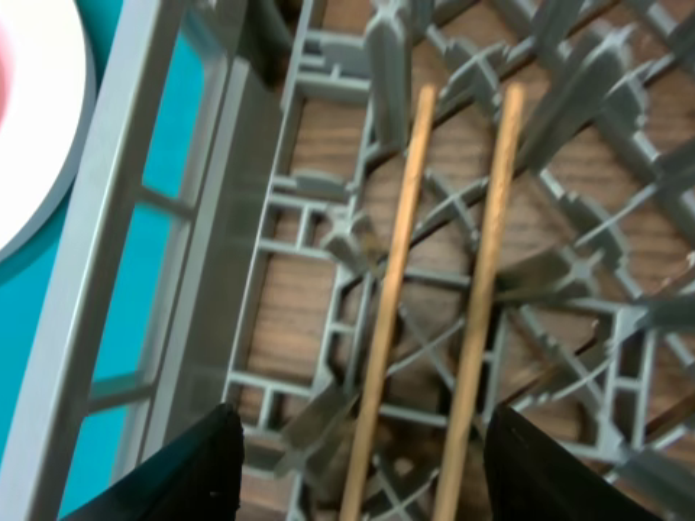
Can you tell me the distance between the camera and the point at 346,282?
0.182m

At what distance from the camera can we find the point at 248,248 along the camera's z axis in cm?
18.0

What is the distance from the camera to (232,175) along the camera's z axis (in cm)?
15.5

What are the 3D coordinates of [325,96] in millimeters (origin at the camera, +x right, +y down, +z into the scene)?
(-9, -71, 202)

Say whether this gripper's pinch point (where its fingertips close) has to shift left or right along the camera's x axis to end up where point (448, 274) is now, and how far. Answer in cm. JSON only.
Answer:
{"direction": "right", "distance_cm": 3.6}

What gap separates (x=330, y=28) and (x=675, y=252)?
0.173m

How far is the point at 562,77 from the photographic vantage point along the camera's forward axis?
4.88 inches

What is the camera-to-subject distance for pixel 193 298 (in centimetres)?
14.5

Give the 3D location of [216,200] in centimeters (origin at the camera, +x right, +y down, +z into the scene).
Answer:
(-4.1, -1.9, 14.8)

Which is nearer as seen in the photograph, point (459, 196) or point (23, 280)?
point (459, 196)

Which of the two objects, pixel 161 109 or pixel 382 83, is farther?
pixel 161 109

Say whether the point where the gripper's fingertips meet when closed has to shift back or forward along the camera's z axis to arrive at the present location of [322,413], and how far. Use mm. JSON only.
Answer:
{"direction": "forward", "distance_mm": 50}

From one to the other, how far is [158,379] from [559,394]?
12.7 cm

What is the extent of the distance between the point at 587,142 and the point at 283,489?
0.187m

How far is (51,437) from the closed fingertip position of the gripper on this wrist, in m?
0.067

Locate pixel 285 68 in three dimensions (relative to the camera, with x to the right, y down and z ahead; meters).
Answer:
(-0.025, -0.080, 0.195)

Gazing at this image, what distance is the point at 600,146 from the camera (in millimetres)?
187

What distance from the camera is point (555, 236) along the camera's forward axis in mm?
185

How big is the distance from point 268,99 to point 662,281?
0.166m

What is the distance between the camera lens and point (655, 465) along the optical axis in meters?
0.144

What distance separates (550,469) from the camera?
0.217 ft

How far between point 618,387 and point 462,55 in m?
0.135

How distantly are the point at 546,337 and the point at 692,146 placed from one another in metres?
0.078

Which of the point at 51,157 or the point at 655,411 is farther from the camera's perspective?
the point at 51,157

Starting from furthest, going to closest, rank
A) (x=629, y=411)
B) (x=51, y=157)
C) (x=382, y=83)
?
(x=51, y=157) → (x=629, y=411) → (x=382, y=83)

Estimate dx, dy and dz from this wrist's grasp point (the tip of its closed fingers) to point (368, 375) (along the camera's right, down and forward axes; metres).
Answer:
(0.005, 0.007, 0.073)

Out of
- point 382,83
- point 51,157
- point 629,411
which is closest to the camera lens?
point 382,83
